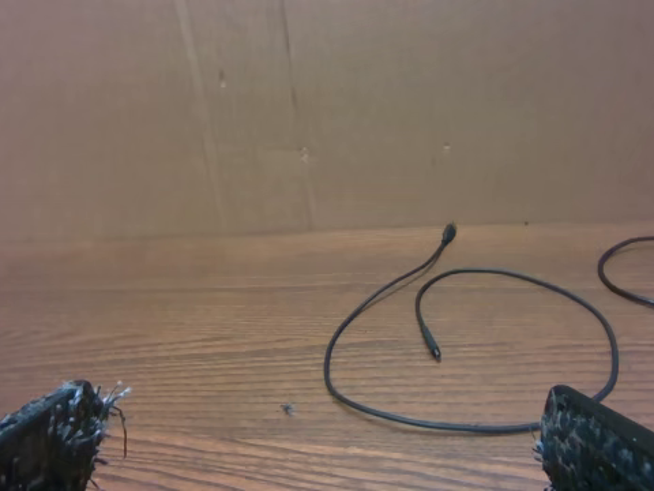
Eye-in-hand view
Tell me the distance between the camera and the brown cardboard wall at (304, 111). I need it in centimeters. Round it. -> 59 centimetres
